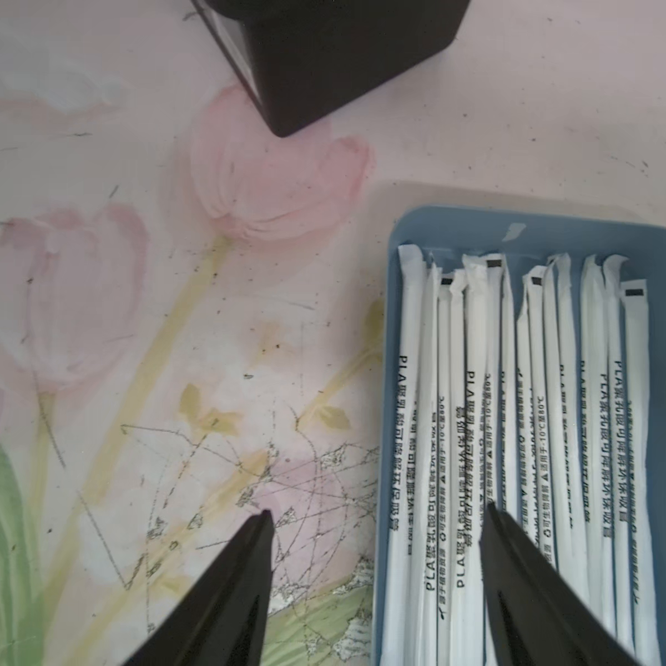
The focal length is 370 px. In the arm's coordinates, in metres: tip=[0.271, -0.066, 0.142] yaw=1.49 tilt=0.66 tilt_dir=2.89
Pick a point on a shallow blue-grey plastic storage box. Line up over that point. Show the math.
Shallow blue-grey plastic storage box: at (447, 230)
Going straight down, the gripper lands at: (353, 460)
Error right in the image: about 0.052 m
Error up in the image: about 0.125 m
Image right, in the arm's axes = (cos(yaw), sin(yaw)) = (cos(1.49), sin(1.49)) = (0.081, 0.997)
Image up, in the arm's axes = (-sin(yaw), cos(yaw)) = (-0.997, 0.081)
Move = error right * image right + error up * image up = 0.052 * (0.081, 0.997) + 0.125 * (-0.997, 0.081) = (-0.120, 0.062) m
Goal = tip + move = (0.271, -0.066) + (-0.120, 0.062) = (0.151, -0.004) m
Length of the move = sqrt((-0.120)^2 + 0.062^2) = 0.135 m
Lined up before moving (within 0.02 m)? 0.135 >= 0.02, so no
